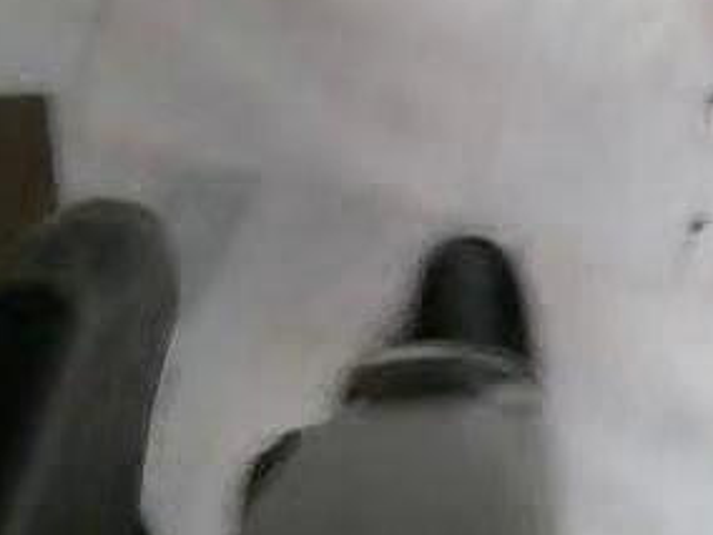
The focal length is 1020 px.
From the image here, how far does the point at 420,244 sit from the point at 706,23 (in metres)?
0.215

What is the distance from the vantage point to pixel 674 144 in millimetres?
599

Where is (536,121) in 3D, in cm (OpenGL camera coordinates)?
(11.0, 8.9, -61.1)

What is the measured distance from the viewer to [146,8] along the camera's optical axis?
0.656m

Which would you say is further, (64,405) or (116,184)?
(116,184)

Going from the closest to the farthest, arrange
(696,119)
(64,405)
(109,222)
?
(64,405) → (109,222) → (696,119)

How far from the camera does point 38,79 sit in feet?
2.250

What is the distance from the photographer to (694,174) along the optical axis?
597mm

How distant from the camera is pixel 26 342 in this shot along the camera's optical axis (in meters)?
0.069

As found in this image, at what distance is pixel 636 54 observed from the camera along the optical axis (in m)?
0.600

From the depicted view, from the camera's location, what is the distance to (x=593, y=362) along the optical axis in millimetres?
613

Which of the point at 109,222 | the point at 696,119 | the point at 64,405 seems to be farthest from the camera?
the point at 696,119

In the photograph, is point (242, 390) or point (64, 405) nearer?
point (64, 405)

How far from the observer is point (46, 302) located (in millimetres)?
73

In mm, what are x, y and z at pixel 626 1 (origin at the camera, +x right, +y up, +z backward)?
(163, 160, -599)

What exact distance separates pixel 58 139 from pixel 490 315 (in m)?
0.314

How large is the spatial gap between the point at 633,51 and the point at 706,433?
229mm

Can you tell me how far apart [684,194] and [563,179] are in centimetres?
7.1

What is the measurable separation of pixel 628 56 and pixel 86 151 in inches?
13.93

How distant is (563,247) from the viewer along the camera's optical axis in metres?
0.611

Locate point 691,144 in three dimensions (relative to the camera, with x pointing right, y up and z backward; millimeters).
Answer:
(199, 73, -597)

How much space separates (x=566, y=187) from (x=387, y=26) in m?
0.148
